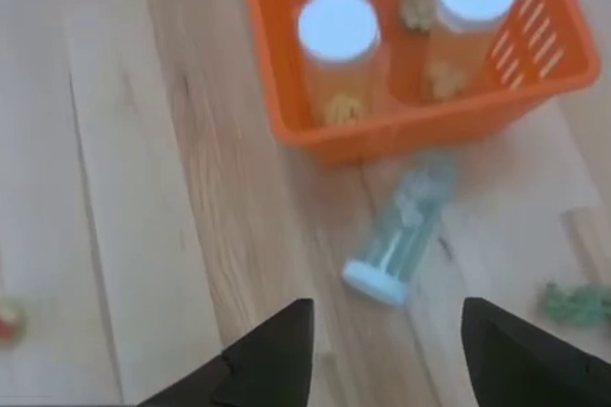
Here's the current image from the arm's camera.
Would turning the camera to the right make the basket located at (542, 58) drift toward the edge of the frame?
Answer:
no
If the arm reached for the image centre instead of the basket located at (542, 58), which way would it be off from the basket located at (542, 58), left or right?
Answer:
left
